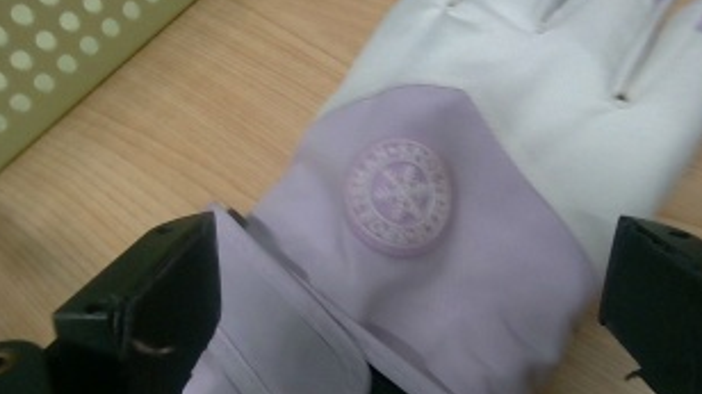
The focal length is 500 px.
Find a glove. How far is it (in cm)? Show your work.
Location: (511, 126)
Endpoints: (304, 141), (576, 317)
Apparent size = √((576 − 304)² + (317 − 141)²) = 324 px
Physical size ≈ 8.9 cm
Depth = focal length × physical size ÷ apparent size = 500 × 8.9 ÷ 324 = 13.7 cm
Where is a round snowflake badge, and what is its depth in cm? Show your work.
Location: (397, 181)
Endpoints: (398, 140), (398, 253)
Apparent size = 253 − 140 = 113 px
Physical size ≈ 2.9 cm
Depth = focal length × physical size ÷ apparent size = 500 × 2.9 ÷ 113 = 12.8 cm
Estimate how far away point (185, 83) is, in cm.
26.4
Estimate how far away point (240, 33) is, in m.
0.276
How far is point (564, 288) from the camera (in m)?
0.113
